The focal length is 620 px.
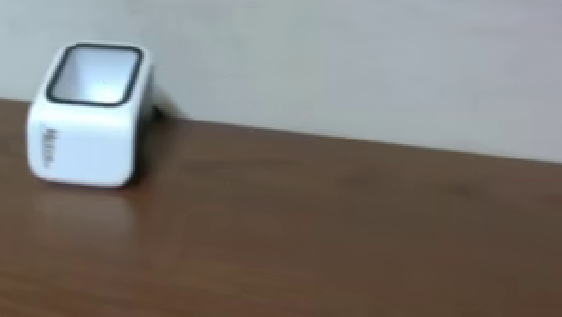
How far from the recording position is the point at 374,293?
0.40 meters

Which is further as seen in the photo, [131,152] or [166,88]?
[166,88]

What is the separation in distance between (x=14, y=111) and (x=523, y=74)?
488 millimetres

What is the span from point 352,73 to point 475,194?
15.5 centimetres

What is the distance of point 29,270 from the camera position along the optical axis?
0.38 meters

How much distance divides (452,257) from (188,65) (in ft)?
1.01

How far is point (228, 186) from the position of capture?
510 mm

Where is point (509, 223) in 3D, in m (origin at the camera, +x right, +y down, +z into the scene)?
(0.174, 0.051, 0.503)

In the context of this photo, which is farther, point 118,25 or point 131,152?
point 118,25

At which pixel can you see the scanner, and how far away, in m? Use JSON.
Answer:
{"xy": [92, 114], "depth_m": 0.463}

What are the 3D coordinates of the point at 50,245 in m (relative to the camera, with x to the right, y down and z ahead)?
(-0.161, 0.060, 0.410)

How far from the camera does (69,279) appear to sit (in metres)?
0.38

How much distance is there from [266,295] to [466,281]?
0.14 metres

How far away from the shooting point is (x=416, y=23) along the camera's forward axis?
0.57 meters

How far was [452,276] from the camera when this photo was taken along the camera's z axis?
0.43m

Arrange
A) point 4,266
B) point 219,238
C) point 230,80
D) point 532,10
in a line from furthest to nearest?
1. point 230,80
2. point 532,10
3. point 219,238
4. point 4,266

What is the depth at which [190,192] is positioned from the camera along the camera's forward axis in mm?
497

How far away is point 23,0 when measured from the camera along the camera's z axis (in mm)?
593
